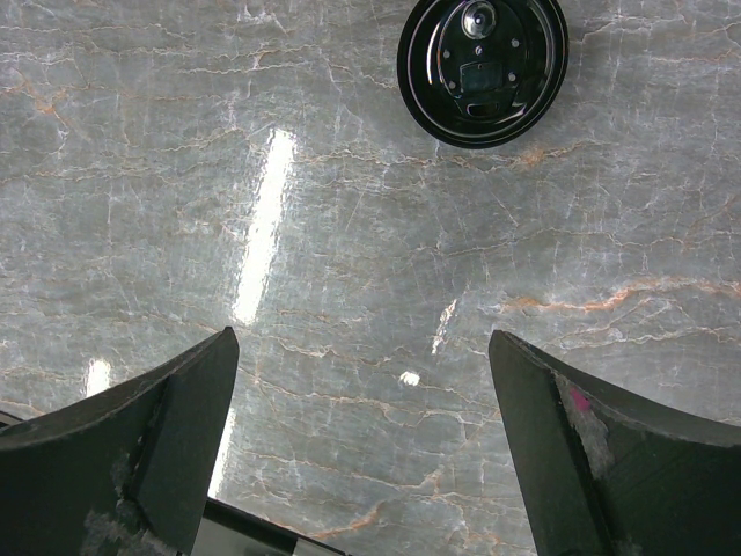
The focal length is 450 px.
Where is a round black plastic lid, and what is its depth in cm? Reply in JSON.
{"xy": [479, 63], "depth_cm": 25.4}
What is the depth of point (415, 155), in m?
0.308
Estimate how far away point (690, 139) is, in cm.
27.7
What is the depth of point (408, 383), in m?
0.353
